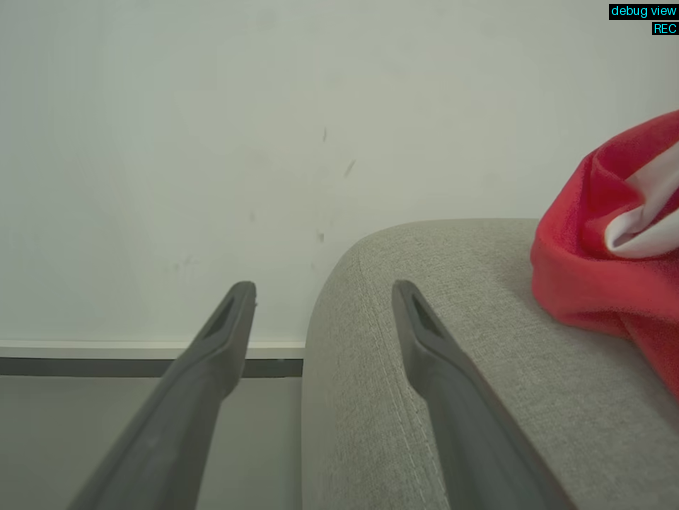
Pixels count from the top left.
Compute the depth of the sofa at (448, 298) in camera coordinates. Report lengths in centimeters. 18.7
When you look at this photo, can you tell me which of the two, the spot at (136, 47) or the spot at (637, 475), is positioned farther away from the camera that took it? spot at (136, 47)
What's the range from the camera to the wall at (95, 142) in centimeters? 38.1
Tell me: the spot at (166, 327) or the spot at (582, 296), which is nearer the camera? spot at (582, 296)
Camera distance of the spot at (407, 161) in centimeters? 41.9
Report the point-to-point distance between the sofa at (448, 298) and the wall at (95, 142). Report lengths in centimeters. 41.3
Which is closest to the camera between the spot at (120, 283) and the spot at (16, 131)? spot at (16, 131)
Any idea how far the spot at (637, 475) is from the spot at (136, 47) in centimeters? 47.8
